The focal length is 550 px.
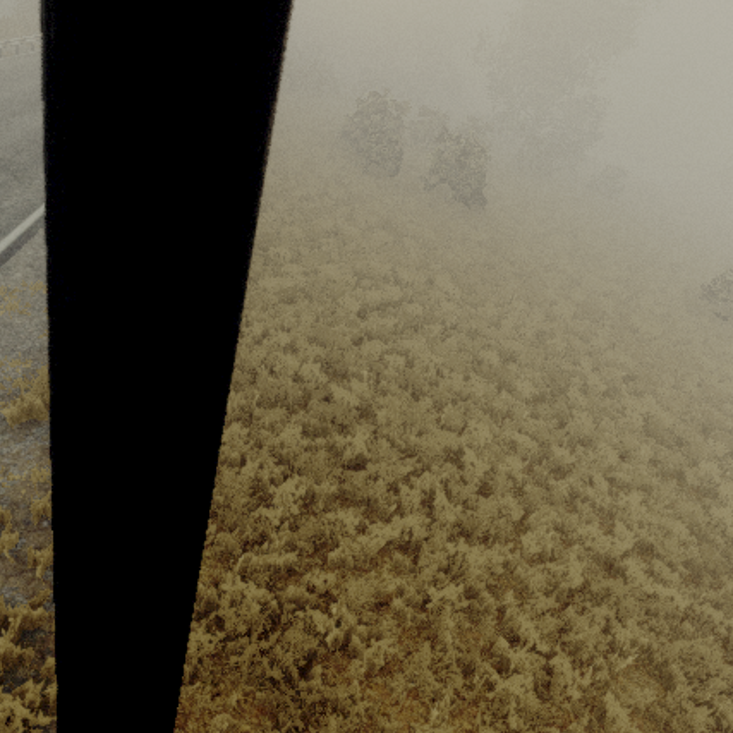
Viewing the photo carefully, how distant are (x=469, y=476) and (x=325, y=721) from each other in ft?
15.1

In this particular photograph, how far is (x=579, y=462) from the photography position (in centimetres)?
1107

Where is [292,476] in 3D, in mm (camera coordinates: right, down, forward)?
(-1116, 1701, 8712)

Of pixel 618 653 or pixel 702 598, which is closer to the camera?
pixel 618 653

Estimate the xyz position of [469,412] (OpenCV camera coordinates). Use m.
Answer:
(2.18, 0.95, 11.34)

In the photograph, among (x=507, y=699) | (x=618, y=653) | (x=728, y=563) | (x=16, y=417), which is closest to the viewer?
(x=507, y=699)

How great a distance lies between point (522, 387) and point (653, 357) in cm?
612

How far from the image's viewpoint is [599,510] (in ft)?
32.9

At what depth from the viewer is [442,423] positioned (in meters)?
10.9

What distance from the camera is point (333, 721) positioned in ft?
18.4

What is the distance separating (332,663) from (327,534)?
68.1 inches

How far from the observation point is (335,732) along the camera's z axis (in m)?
5.66

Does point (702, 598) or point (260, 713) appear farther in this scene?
point (702, 598)

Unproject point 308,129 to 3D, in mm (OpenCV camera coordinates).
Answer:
(-3230, -13602, 31305)

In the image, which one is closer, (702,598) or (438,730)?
(438,730)

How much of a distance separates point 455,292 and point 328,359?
233 inches

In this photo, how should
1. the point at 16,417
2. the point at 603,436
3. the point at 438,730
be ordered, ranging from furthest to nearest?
the point at 603,436, the point at 16,417, the point at 438,730

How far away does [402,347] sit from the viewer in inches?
528

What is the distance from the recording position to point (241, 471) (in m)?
8.26

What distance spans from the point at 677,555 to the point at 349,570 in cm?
562

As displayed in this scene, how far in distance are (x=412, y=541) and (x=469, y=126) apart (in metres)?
33.0
